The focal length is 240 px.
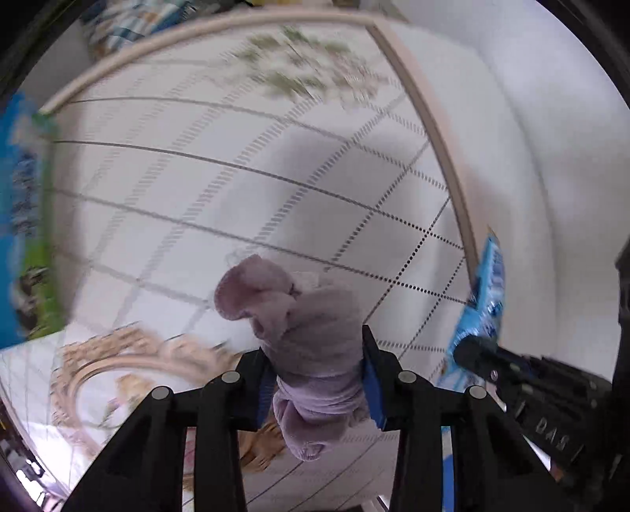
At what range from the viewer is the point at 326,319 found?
87mm

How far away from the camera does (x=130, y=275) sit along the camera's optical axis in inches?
6.21

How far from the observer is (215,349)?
6.92 inches

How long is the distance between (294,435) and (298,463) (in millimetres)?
157

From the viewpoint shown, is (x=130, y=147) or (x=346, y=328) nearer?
(x=346, y=328)

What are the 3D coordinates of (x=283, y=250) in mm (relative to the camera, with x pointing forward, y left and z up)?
(188, 26, 14)

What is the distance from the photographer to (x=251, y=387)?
0.244 feet

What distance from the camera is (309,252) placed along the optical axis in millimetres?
193

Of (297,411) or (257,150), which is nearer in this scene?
(297,411)

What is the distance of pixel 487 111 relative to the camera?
0.257 meters

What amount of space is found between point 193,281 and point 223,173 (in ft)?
0.294

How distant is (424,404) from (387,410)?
0.47 inches

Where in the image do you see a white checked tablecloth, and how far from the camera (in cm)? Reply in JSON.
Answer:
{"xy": [236, 177], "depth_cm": 17.8}

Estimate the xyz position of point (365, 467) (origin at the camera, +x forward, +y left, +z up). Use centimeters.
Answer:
(21.2, -5.8, -23.8)

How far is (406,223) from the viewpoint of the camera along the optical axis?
0.214 metres

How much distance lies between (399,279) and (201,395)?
0.189m

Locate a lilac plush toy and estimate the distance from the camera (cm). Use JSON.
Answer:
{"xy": [311, 339], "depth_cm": 8.6}

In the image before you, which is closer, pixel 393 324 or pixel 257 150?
pixel 257 150

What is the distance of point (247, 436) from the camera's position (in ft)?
0.588
